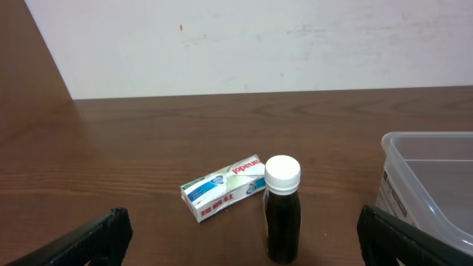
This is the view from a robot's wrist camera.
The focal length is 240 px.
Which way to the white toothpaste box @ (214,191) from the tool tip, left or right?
Left

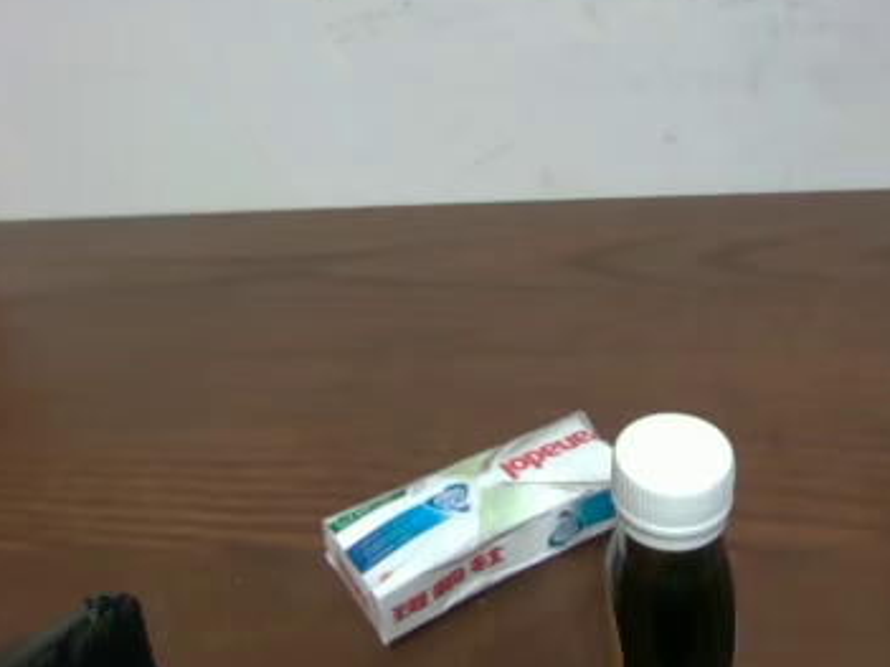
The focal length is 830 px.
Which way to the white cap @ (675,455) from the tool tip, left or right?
Right

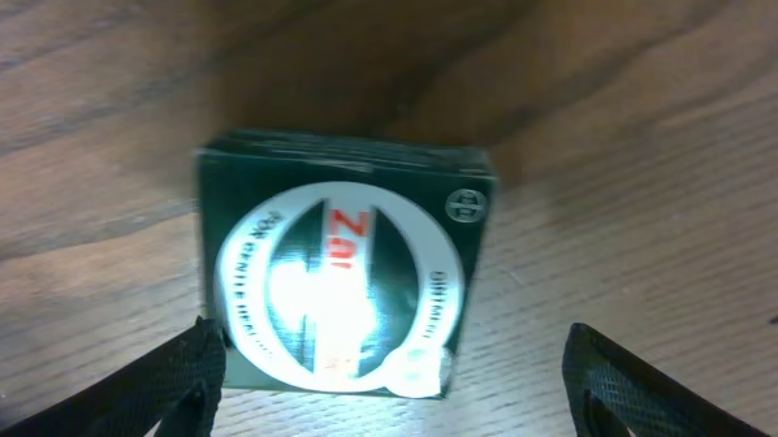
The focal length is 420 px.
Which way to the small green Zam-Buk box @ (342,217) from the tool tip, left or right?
Left

